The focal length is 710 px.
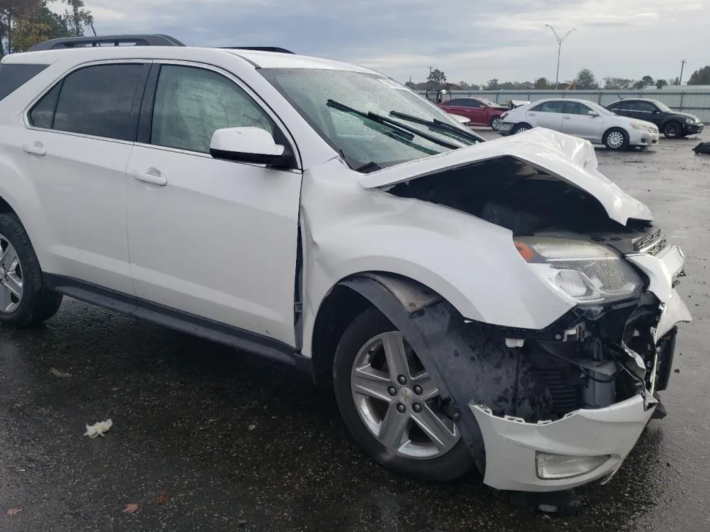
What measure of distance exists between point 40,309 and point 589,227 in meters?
3.72

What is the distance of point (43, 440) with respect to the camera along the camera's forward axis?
3.60 metres

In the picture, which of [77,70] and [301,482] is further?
[77,70]

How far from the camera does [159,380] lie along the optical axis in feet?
14.3

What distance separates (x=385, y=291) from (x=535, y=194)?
95 cm

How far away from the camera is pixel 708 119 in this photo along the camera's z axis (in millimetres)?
42785

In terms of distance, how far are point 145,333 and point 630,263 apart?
11.4 ft

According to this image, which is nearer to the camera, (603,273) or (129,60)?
(603,273)

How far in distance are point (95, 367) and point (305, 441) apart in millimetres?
1695

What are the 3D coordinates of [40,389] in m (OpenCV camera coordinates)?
(-1.88, 0.74, 4.19)

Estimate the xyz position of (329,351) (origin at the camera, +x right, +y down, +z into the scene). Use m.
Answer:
(-0.12, 0.42, 3.52)

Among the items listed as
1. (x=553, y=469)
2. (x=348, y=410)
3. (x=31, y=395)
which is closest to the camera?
(x=553, y=469)

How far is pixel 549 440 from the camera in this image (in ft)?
8.99

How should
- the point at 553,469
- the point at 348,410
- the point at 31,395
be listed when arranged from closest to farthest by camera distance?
1. the point at 553,469
2. the point at 348,410
3. the point at 31,395

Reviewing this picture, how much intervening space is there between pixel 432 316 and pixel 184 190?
1638mm

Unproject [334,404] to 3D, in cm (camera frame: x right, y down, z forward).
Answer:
(-12, 80, 410)

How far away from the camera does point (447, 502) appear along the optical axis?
123 inches

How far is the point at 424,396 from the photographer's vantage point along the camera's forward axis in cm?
310

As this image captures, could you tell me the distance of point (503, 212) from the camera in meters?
3.18

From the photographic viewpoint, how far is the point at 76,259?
177 inches

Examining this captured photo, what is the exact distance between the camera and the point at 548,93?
163ft

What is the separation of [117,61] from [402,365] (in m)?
2.73

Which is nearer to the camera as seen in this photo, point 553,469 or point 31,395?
point 553,469
